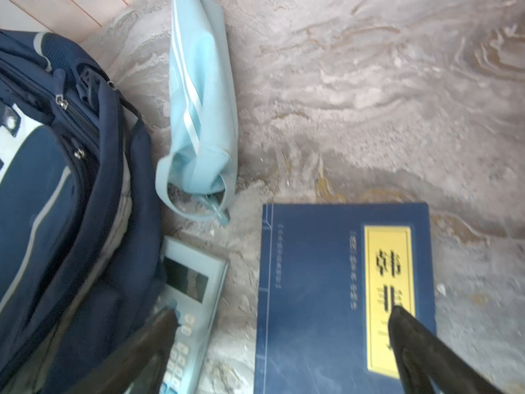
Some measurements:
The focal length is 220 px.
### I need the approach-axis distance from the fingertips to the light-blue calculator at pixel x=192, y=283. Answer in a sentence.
To be level with the light-blue calculator at pixel x=192, y=283, the gripper must still advance 8.8 centimetres.

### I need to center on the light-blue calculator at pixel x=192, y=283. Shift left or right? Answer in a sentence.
The lateral correction needed for the light-blue calculator at pixel x=192, y=283 is to the left.

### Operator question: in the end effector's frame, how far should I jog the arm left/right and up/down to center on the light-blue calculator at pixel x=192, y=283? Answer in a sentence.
Move the gripper 8.1 centimetres to the left and 7.7 centimetres down.

